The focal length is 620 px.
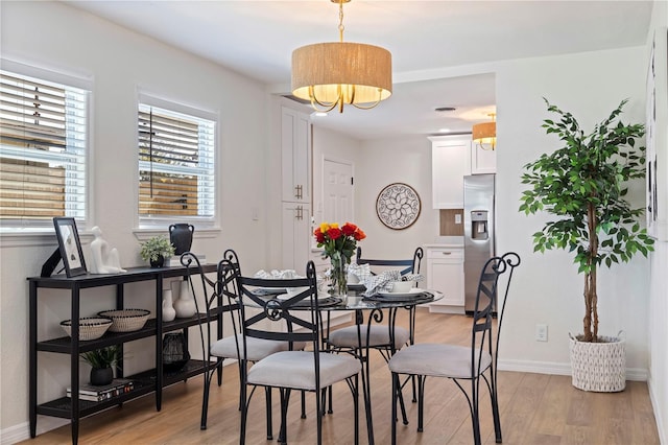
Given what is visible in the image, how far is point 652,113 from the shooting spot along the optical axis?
3447 millimetres

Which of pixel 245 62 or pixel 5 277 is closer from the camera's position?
pixel 5 277

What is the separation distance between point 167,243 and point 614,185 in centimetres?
298

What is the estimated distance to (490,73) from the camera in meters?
4.93

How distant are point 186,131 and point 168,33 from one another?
757mm

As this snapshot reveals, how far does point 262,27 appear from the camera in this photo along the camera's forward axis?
398cm

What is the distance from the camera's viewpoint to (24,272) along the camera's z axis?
3.29 meters

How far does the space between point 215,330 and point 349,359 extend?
2173 mm

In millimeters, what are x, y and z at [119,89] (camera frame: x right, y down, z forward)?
(-1358, -843, 3949)

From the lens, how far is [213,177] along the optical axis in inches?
192

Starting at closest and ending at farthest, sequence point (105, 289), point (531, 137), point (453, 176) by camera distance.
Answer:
point (105, 289)
point (531, 137)
point (453, 176)

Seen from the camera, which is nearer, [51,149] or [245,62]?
[51,149]

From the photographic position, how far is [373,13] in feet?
12.3

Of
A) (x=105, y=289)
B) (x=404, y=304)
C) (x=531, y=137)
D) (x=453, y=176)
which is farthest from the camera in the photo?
(x=453, y=176)

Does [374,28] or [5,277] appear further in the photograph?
[374,28]

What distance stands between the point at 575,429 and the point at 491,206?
4561 millimetres

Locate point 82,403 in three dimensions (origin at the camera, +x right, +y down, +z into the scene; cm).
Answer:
(-136, 98, 337)

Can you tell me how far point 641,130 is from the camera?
4.38 m

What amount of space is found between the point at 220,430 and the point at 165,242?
1269 millimetres

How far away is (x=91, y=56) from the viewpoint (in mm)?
3736

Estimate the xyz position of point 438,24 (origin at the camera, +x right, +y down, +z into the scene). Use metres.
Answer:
(0.66, -1.25, 3.95)

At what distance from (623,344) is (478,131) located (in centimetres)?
276

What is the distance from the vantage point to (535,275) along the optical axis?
4.78m
